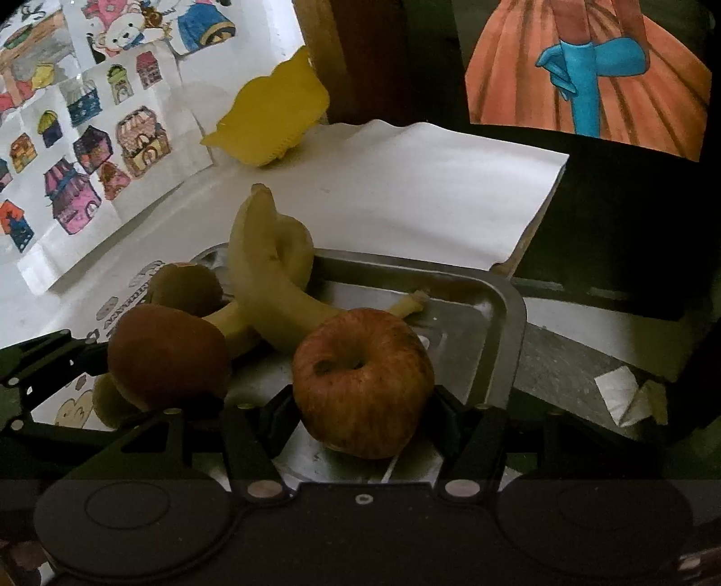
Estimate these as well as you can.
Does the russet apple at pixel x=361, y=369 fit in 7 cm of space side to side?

Yes

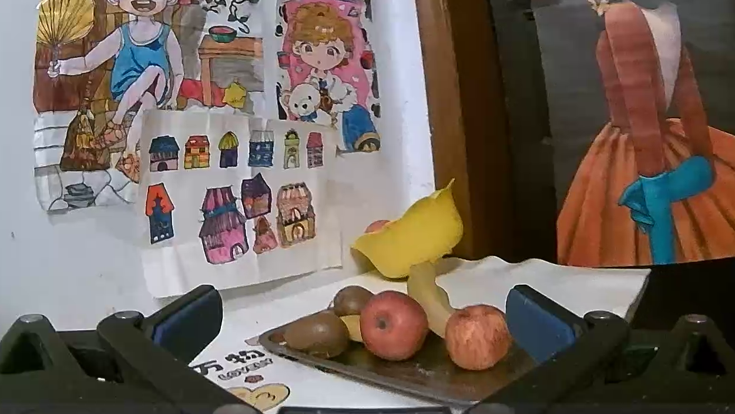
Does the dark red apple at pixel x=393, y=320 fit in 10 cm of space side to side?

Yes

